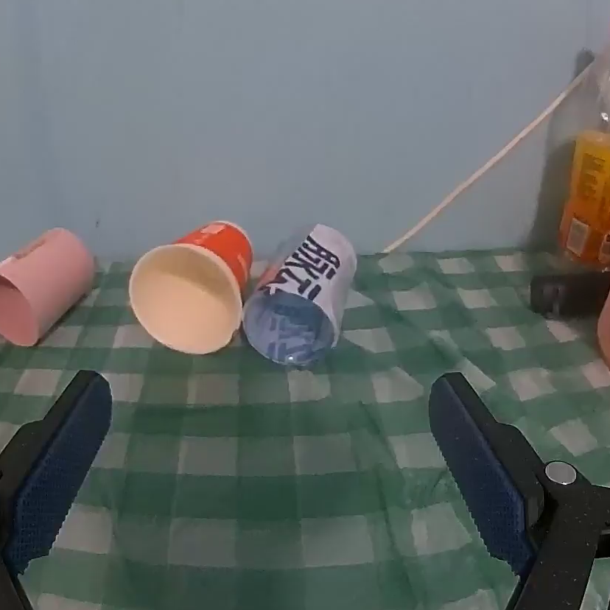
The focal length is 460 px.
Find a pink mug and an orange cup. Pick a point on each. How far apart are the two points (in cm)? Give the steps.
Pink mug: pixel (37, 284), depth ≈ 33.0 cm
Orange cup: pixel (188, 284), depth ≈ 34.0 cm
Difference in the image plane ≈ 12.5 cm
Depth difference = 34.0 - 33.0 = 1.0 cm
Distance = sqrt(difference in the image plane^2 + depth difference^2) = sqrt(12.5^2 + 1.0^2) = 12.5 cm
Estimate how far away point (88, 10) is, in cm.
34.9
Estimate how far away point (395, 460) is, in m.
0.247
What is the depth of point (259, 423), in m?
0.280
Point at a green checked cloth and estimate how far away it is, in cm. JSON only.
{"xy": [271, 556], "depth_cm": 19.8}
